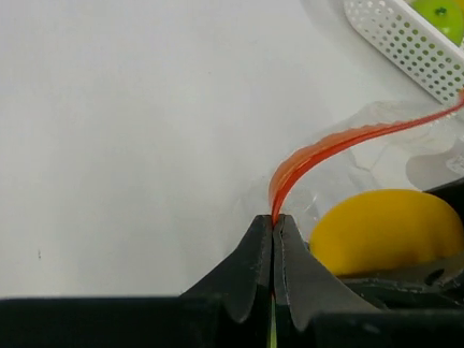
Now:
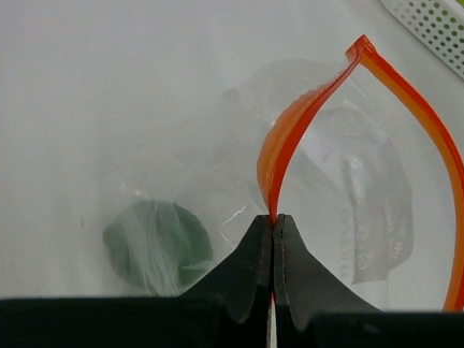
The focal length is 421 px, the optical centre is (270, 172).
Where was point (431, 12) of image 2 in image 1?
[401, 32]
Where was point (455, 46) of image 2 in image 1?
[427, 65]
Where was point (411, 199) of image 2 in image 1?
hidden
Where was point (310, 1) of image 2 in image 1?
[282, 24]
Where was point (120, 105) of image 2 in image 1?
[84, 128]
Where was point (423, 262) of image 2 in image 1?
hidden
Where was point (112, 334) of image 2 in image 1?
on the gripper
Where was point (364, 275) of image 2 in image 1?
hidden
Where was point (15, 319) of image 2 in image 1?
on the gripper
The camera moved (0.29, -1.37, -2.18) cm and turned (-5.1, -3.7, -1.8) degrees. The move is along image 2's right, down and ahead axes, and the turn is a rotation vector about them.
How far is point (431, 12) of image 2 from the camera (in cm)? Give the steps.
Match in image 1: (401, 32)
Lens distortion: small
Corrected for the turn = (401, 32) rotated by (5.1, 3.7, 1.8) degrees = (442, -10)
Parallax in y = -10 − 12 = -22 px
Pixels from centre = -10 − 172 = -182 px
Depth = (focal length × move down − pixels from centre × move ahead) ÷ parallax = (421 × (-1.37) − (-182) × (-2.18)) ÷ (-22) = (-576.77 − 396.76) ÷ (-22) = -973.53 ÷ (-22) = 44.3 cm
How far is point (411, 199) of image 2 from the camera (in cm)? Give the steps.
Match in image 1: hidden, so can't triangulate
Depth ≈ 44.2 cm
